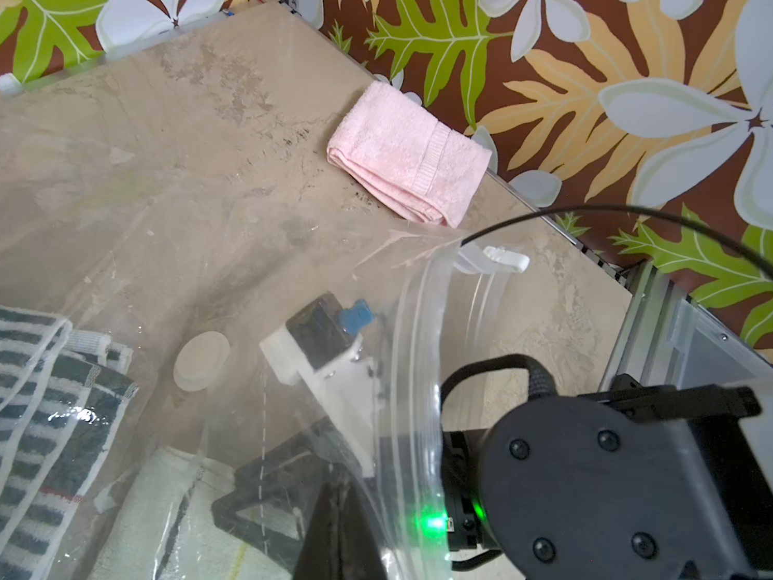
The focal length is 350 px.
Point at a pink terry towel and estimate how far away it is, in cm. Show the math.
Position in the image: (415, 163)
Edge pixels: (345, 116), (470, 200)
Span in the image = √((470 - 345)² + (200 - 116)²) = 151 px
Real span ≈ 19.1 cm
Depth = focal length × real span / span in the image = 350 × 19.1 / 151 = 44.3 cm
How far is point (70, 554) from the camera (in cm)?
25.1
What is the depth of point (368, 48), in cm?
61.7
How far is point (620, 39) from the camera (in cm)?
40.3
